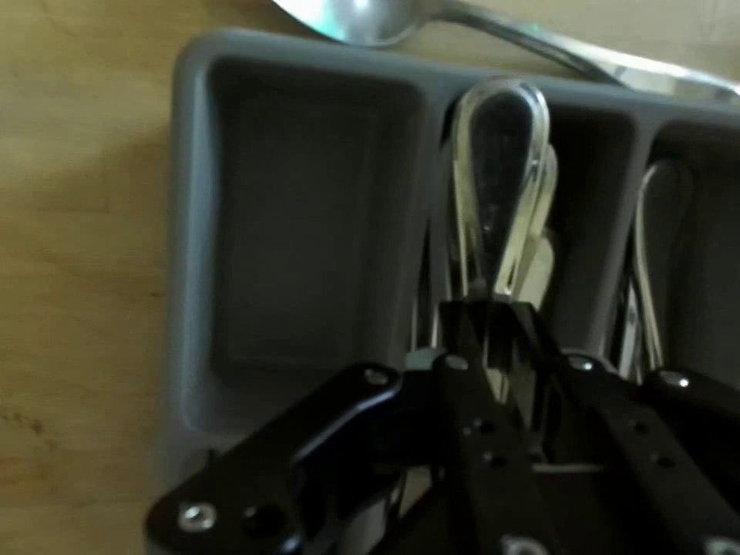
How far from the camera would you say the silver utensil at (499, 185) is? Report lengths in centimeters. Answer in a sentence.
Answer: The distance from the camera to the silver utensil at (499, 185) is 16.3 cm.
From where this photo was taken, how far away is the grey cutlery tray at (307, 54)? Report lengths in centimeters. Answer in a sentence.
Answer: The grey cutlery tray at (307, 54) is at a depth of 14.9 cm.
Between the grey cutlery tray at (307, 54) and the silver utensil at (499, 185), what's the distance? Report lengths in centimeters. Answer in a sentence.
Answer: The segment joining the grey cutlery tray at (307, 54) and the silver utensil at (499, 185) has a length of 6.4 cm.
